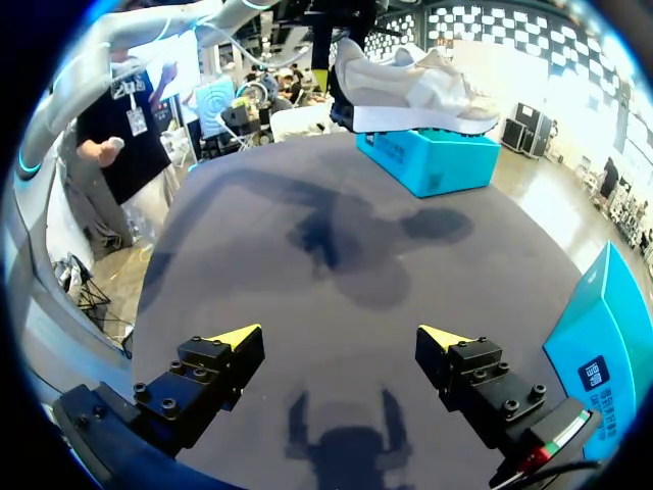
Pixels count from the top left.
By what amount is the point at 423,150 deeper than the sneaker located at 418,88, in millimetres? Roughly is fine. Roughly 206mm.
